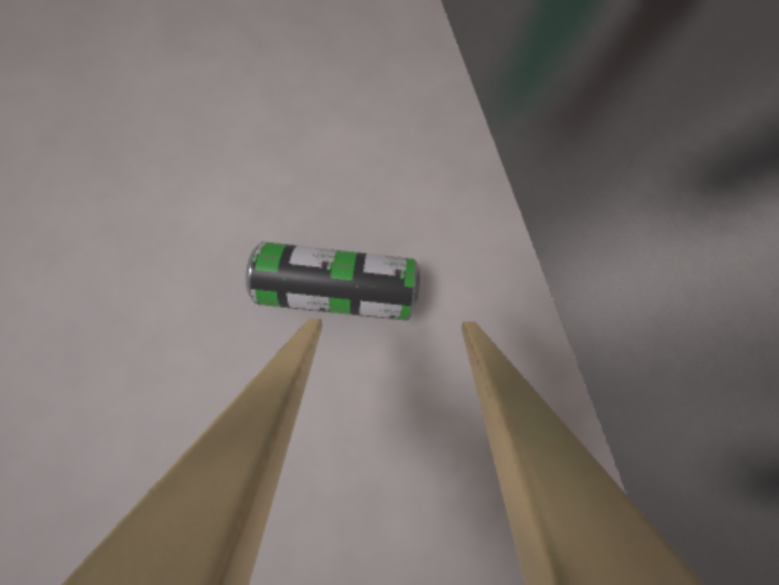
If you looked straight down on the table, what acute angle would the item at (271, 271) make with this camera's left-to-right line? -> 6°
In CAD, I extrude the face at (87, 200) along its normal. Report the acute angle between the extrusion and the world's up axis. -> 0°
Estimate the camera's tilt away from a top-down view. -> 14°
